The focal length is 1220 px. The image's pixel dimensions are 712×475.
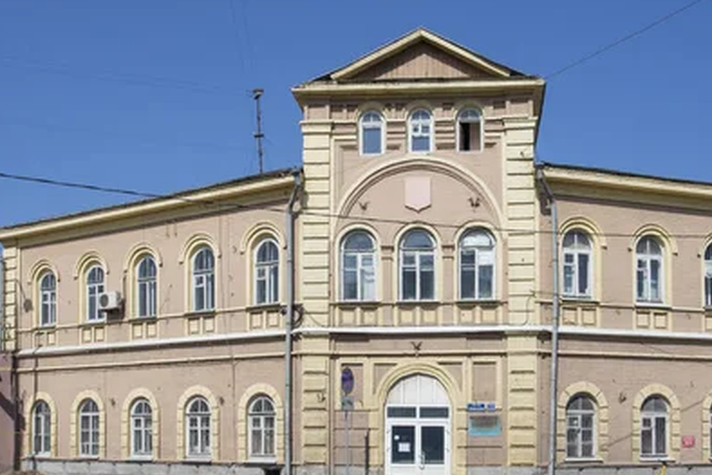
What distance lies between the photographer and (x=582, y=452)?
3052cm

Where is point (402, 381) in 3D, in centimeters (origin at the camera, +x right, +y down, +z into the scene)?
(115, 360, 3037)

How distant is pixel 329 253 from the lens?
31.0 m

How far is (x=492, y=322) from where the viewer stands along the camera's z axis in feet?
99.0

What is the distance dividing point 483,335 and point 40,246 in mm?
16011

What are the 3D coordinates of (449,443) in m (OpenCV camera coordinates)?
(2.29, 5.07, 29.95)

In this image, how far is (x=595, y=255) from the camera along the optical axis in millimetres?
31235

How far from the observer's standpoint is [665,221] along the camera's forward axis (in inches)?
1265

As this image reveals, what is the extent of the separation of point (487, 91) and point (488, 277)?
468 cm

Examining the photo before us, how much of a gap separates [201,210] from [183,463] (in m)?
6.96

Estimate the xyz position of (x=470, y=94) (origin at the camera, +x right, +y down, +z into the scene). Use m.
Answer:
(2.89, -3.60, 30.60)

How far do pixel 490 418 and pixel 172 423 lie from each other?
9481mm

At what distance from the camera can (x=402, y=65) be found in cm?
3098

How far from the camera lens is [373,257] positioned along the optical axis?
30933mm

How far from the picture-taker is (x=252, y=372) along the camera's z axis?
32.1 m

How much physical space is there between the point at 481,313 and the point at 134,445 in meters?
11.5

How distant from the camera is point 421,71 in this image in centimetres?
3090

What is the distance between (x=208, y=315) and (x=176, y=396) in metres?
2.58
